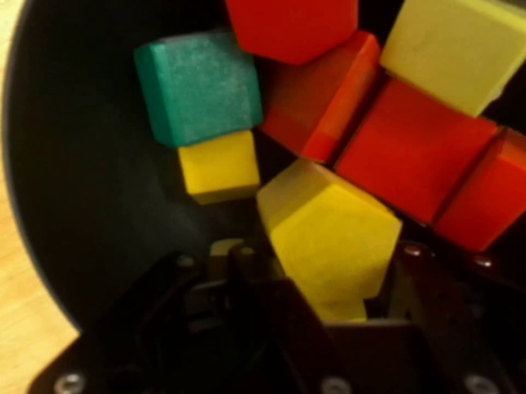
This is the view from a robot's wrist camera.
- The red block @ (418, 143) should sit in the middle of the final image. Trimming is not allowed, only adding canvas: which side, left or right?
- Right
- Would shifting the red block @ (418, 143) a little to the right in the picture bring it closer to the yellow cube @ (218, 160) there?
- No
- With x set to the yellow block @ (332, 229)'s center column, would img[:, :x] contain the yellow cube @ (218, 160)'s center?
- Yes
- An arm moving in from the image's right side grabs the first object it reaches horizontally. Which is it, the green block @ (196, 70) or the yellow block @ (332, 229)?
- The yellow block
